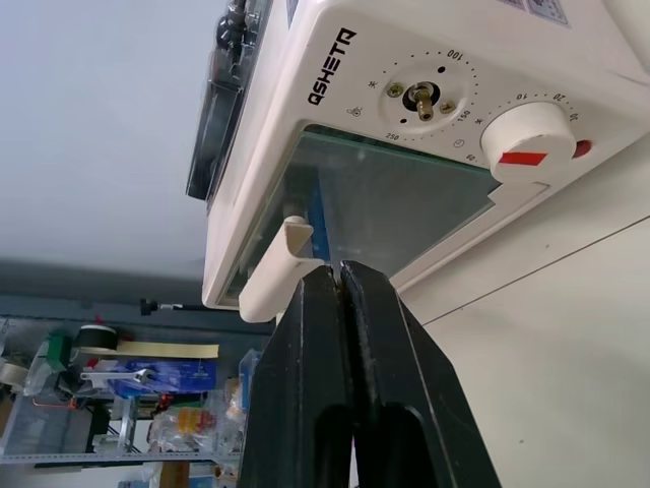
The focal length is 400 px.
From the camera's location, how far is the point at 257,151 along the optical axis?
20.8cm

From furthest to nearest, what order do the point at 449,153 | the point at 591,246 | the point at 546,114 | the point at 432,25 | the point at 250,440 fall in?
the point at 591,246 → the point at 449,153 → the point at 546,114 → the point at 432,25 → the point at 250,440

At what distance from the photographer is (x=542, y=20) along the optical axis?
7.19 inches

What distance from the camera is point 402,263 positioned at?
1.140 feet

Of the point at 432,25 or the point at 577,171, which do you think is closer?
the point at 432,25

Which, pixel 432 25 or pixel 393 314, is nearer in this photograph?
pixel 393 314

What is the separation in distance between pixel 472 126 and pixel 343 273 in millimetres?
134

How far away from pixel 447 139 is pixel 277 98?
8.4cm

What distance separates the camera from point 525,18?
177 millimetres

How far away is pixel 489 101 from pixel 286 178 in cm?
10.6

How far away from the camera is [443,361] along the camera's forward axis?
0.066 m

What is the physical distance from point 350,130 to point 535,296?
185 mm

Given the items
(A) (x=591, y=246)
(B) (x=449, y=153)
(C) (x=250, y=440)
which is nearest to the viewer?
(C) (x=250, y=440)

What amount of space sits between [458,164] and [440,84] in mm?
58

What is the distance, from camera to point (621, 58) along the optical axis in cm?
19.7

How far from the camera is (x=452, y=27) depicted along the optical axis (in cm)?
15.2

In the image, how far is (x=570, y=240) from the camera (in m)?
0.258

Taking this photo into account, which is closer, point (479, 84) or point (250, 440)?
point (250, 440)

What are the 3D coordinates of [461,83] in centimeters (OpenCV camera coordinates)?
(5.9, -6.7, 16.8)

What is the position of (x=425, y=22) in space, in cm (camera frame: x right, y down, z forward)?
(3.9, -8.2, 14.8)

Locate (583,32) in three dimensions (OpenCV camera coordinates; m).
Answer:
(0.129, -0.103, 0.195)

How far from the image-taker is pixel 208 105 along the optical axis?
1.048 ft
